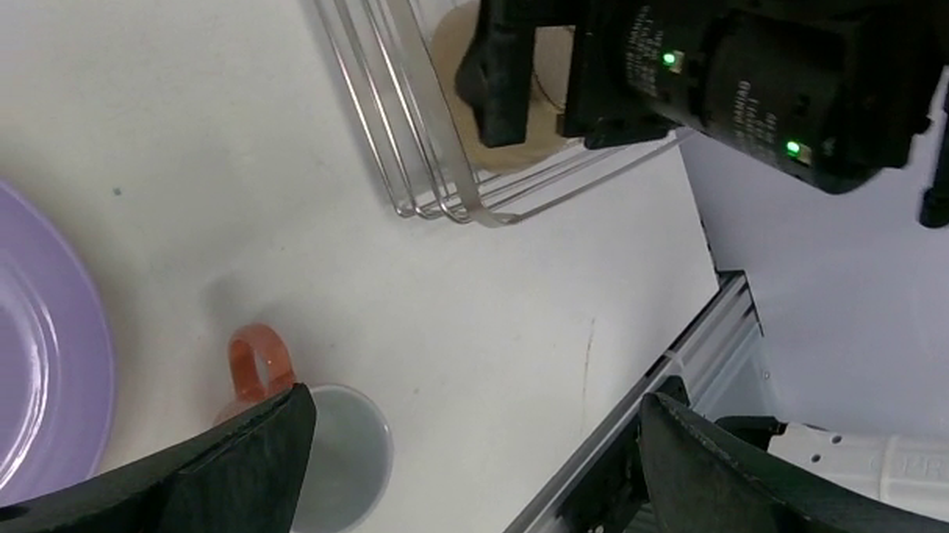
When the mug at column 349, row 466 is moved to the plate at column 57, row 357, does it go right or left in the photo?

left

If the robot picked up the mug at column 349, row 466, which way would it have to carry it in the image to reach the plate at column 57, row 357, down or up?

up

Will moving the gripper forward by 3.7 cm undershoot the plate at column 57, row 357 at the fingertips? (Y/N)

Y

